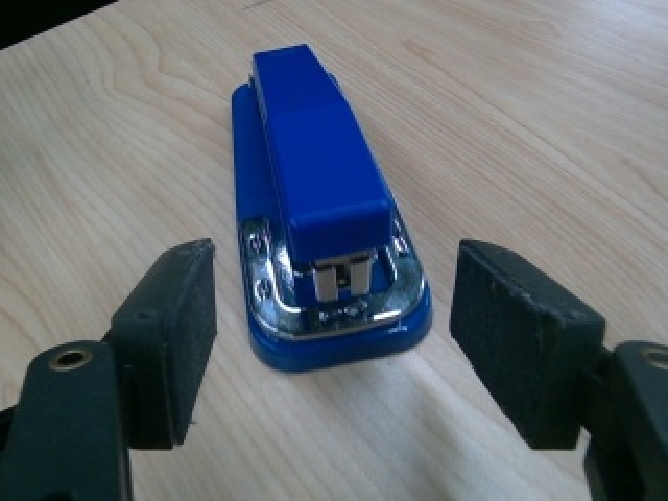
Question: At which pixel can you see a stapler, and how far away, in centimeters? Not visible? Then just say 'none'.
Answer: (318, 197), 9.9 cm

